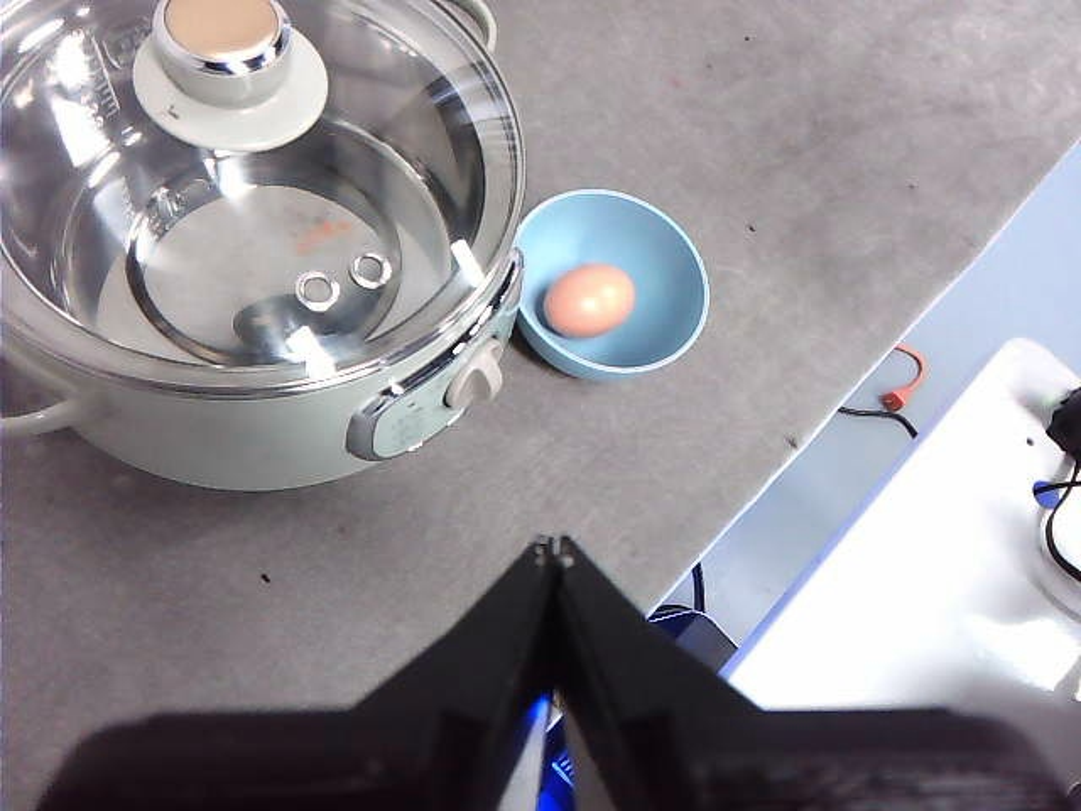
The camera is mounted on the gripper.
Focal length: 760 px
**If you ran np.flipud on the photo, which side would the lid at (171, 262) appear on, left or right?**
left

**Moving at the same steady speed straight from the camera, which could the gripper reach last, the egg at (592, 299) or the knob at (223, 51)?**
the egg

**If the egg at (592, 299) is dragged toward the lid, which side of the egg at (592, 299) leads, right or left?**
left

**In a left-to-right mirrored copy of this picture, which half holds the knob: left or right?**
right

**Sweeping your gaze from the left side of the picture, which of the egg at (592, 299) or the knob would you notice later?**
the egg

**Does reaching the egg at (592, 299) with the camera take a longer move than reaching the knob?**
yes

